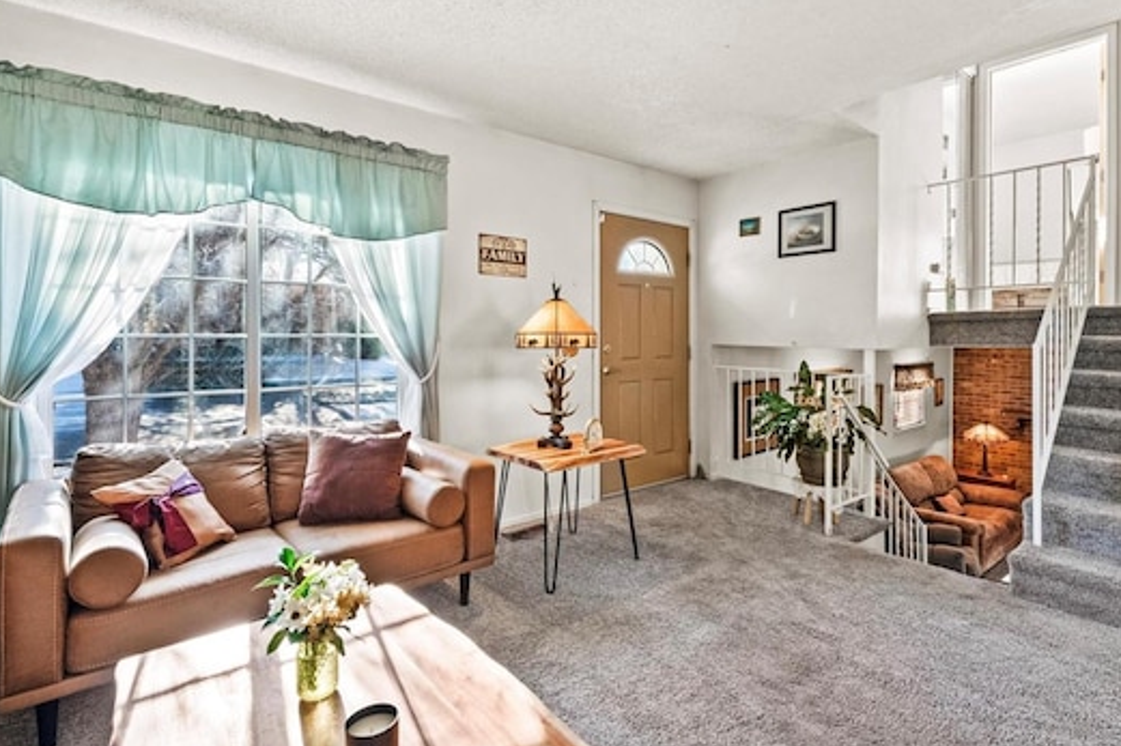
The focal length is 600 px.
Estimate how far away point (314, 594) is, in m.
1.393
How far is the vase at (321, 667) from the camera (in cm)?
141.8
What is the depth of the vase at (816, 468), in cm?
376.4
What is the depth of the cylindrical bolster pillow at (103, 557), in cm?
188.9
